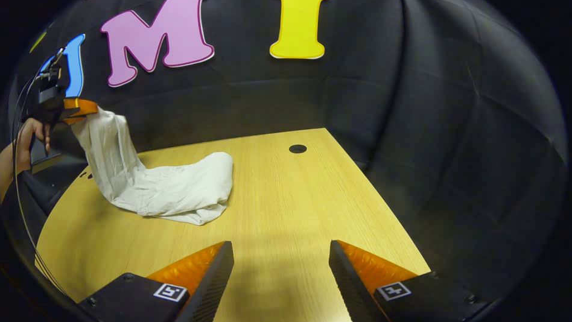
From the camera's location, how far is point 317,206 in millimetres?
399

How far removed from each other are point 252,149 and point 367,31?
23.81 inches

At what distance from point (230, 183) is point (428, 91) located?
69.8 centimetres

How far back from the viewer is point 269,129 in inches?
27.12

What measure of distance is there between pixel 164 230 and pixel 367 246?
0.414 m

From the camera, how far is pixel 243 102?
584 mm

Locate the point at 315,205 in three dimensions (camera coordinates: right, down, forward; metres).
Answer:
(0.065, 0.108, 0.403)

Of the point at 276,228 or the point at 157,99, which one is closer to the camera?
the point at 276,228

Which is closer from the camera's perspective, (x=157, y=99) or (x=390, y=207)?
(x=157, y=99)

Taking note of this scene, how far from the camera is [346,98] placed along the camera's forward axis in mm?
648

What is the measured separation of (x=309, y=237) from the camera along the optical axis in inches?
12.91

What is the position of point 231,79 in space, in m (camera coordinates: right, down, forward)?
(-0.161, -0.280, 0.516)

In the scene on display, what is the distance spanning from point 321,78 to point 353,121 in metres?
0.235

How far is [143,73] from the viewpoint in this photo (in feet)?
1.330

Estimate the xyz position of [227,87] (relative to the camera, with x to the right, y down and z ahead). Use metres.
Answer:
(-0.179, -0.256, 0.534)

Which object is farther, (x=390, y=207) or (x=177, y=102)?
(x=390, y=207)

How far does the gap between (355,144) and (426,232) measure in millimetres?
573

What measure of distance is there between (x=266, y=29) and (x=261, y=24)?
25mm

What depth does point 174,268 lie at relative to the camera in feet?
0.294

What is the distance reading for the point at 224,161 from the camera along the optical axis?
487 mm

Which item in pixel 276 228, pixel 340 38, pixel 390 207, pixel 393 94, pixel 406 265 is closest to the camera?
pixel 406 265

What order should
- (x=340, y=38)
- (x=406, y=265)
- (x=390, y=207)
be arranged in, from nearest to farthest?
(x=406, y=265)
(x=340, y=38)
(x=390, y=207)

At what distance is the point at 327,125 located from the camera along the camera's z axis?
73.3 centimetres
